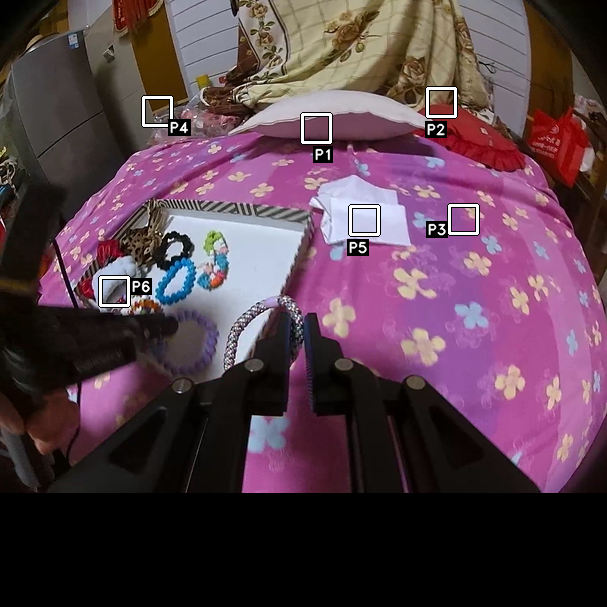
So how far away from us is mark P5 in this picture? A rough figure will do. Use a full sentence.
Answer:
The range from the camera to mark P5 is 28 cm.
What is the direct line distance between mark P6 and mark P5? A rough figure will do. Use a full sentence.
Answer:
The distance from mark P6 to mark P5 is 36 cm.
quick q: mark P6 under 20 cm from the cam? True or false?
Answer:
False
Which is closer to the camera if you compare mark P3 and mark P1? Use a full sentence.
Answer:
From the camera's viewpoint, the closer of mark P3 and mark P1 is mark P3.
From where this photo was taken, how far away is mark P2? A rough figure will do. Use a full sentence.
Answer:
In camera coordinates, mark P2 has a depth of 58 cm.
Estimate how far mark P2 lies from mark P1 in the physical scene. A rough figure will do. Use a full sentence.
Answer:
In the real scene, mark P1 and mark P2 are separated by 61 cm, point to point.
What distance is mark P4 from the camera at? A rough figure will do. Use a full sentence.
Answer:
In camera coordinates, mark P4 has a depth of 108 cm.
